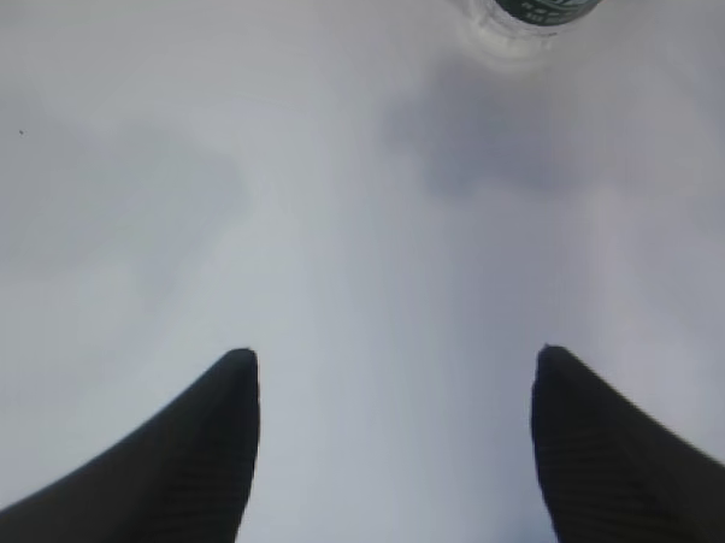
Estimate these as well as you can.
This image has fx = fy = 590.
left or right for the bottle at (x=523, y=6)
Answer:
Right.
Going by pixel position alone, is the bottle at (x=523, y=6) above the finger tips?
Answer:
Yes.
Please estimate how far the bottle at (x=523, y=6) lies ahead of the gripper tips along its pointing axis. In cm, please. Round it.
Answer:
16 centimeters.
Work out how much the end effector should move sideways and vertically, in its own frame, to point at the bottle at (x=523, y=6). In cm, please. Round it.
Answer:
5 centimeters right, then 7 centimeters up.
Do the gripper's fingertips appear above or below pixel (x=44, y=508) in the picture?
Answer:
Above.
